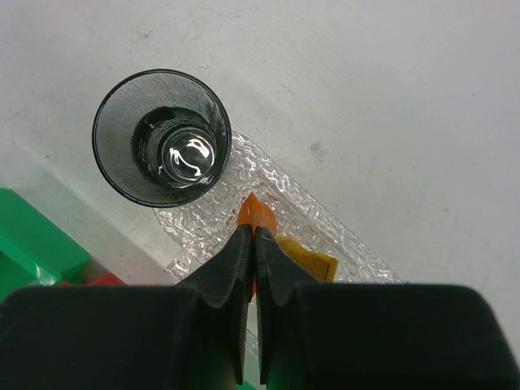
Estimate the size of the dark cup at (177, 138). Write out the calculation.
True size ≈ 8.1 cm
Opposite edges: (93, 138), (231, 138)
Size in the image = 231 - 93 = 138 px
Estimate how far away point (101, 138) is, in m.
0.191
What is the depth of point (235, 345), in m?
0.075
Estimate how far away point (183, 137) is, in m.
0.284
